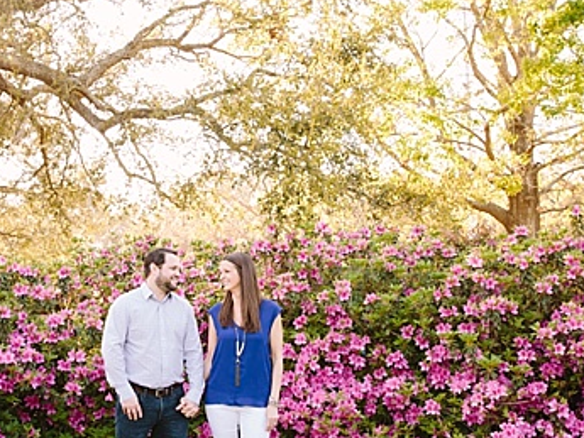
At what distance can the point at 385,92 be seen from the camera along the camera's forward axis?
13478mm

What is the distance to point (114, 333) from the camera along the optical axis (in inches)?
190

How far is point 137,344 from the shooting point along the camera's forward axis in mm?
4928

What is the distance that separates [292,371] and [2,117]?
8.59 metres

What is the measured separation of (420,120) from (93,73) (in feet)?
19.3

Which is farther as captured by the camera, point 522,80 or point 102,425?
point 522,80

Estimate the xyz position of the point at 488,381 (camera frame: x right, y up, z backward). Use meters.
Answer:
(1.27, -1.06, -6.07)

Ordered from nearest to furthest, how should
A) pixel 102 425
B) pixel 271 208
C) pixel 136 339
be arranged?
pixel 136 339
pixel 102 425
pixel 271 208

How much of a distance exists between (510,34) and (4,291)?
37.1 feet

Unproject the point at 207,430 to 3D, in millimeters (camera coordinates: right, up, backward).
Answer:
(-570, -1419, -6069)

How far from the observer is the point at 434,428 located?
19.9ft

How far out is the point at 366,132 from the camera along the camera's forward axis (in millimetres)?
12585

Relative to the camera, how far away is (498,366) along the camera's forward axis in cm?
617

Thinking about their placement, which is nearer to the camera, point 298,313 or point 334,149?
point 298,313

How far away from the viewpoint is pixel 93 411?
19.3ft

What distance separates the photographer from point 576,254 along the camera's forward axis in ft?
21.3

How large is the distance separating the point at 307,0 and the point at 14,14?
4.18m

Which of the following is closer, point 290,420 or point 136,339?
point 136,339

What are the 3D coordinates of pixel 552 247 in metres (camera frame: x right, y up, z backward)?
(1.82, -0.20, -6.58)

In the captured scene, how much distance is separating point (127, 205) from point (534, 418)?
26.2 ft

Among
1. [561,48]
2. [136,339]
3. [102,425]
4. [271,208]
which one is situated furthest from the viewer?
[561,48]

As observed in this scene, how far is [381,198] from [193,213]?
269 cm

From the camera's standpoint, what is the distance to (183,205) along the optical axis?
12651 millimetres
